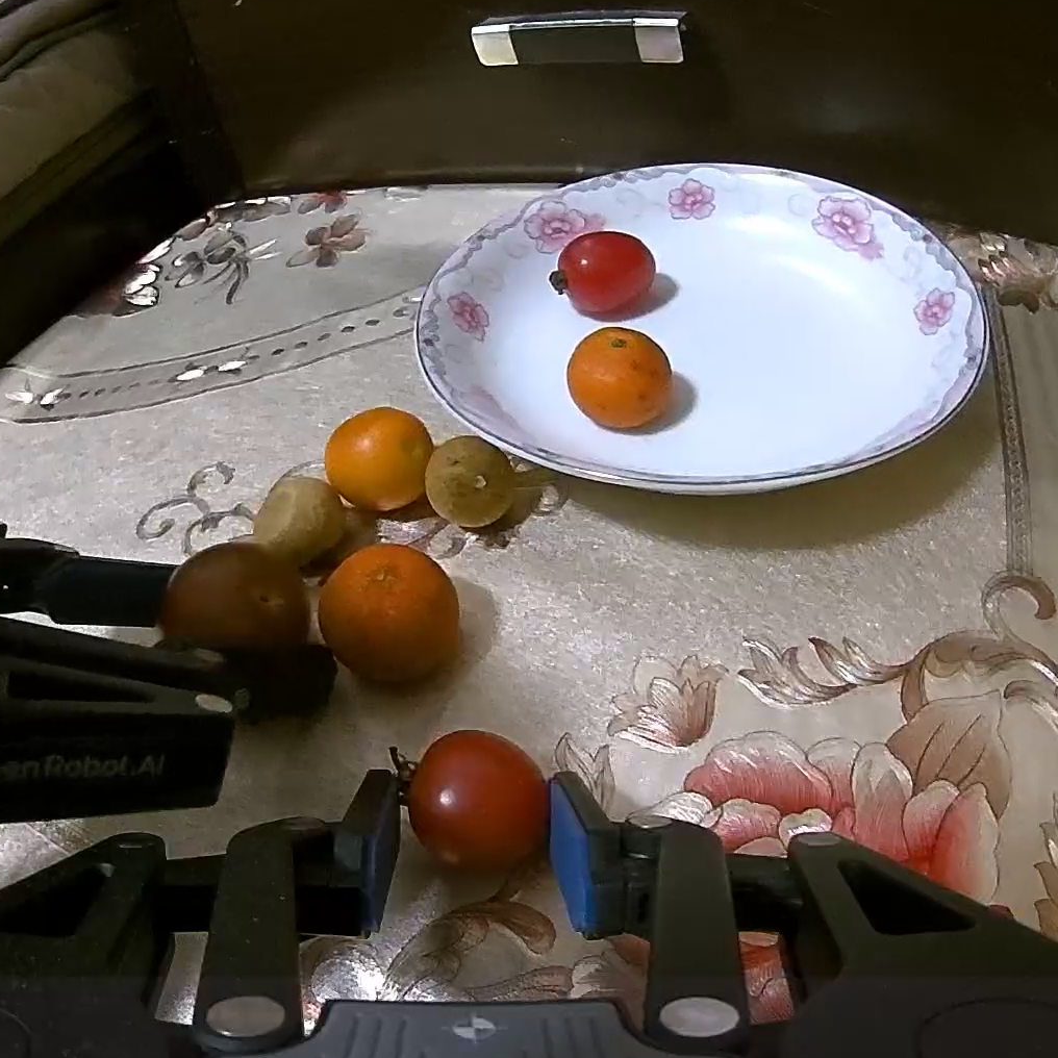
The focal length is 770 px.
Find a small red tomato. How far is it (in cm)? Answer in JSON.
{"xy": [605, 270], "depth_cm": 24.1}
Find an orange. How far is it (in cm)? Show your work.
Position in the image: (384, 604)
Endpoints: (318, 614), (458, 614)
Size in the image = 458 - 318 = 140 px
Physical size ~ 3.5 cm
Distance from the camera = focal length * physical size / size in the image = 770 * 3.5 / 140 = 19.2 cm
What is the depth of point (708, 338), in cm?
23.8
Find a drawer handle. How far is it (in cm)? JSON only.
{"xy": [587, 35], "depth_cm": 24.2}
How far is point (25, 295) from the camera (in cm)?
35.3
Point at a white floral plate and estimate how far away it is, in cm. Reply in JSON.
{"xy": [819, 327], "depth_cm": 22.8}
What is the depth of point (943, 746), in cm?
15.0
